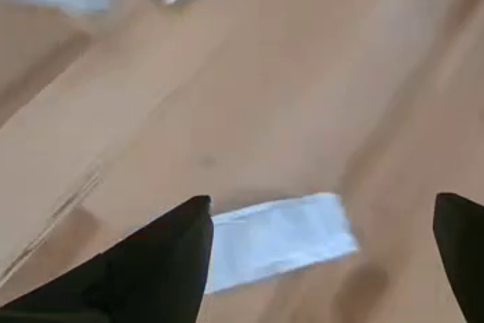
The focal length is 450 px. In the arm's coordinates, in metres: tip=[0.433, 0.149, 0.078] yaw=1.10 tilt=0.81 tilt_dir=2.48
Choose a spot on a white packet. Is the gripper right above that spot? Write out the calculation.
White packet: pixel (276, 238)
Spot straight below the gripper: (277, 260)
Offset right in the picture: about -0.001 m
Offset up in the picture: about 0.008 m
Picture right, in the arm's axes = (cos(yaw), sin(yaw)) = (cos(1.10), sin(1.10)) = (0.454, 0.891)
Picture up, in the arm's axes = (-sin(yaw), cos(yaw)) = (-0.891, 0.454)
Move = offset right * picture right + offset up * picture up = -0.001 * (0.454, 0.891) + 0.008 * (-0.891, 0.454) = (-0.008, 0.003) m
New position = tip + move = (0.433, 0.149) + (-0.008, 0.003) = (0.425, 0.152) m
Distance to move = sqrt((-0.008)^2 + 0.003^2) = 0.009 m
Lined up (within 0.02 m)? 0.009 < 0.02, so yes
